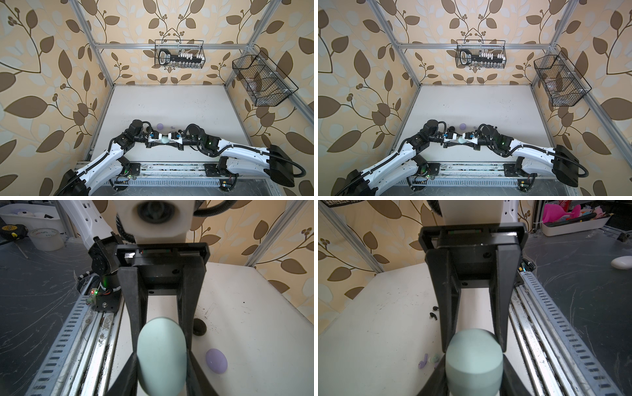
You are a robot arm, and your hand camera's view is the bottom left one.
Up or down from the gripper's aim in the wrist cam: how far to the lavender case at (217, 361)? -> Down by 0.156 metres
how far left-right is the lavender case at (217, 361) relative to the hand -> Right by 0.132 metres
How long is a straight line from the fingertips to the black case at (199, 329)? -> 0.239 metres
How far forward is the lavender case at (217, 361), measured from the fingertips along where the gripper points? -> 0.101 metres
